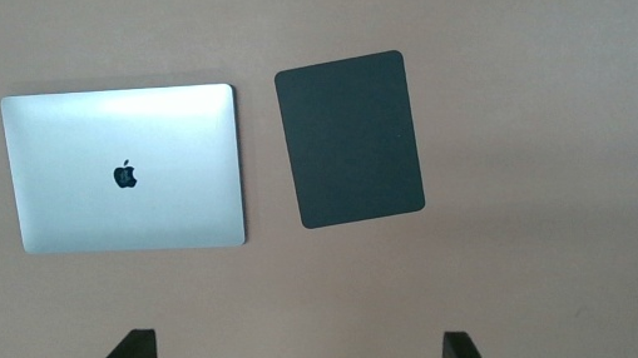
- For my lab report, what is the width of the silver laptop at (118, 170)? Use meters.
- roughly 0.212 m
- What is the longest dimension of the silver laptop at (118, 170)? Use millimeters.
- Around 303 mm long.
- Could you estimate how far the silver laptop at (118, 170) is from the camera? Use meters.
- Depth: 0.633 m.
